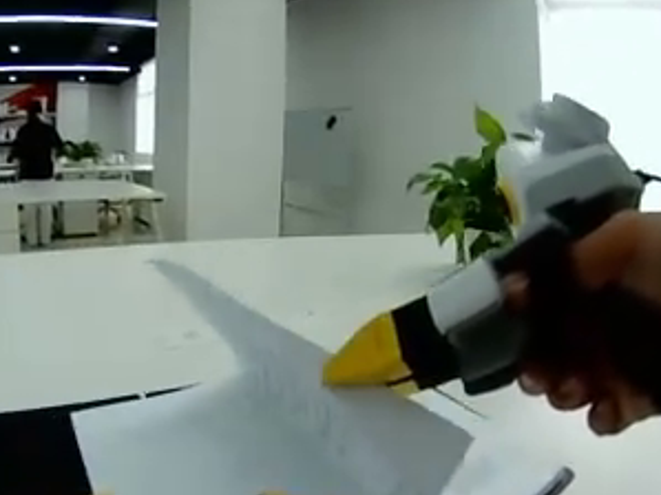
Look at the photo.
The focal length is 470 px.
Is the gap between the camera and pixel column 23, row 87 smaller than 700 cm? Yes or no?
yes
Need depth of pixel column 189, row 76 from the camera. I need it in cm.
about 267 cm
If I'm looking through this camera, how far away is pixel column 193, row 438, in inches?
about 14 in
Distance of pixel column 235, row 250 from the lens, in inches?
about 44 in
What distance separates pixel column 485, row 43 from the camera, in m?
about 2.64 m
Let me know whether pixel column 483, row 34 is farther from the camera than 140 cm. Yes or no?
yes
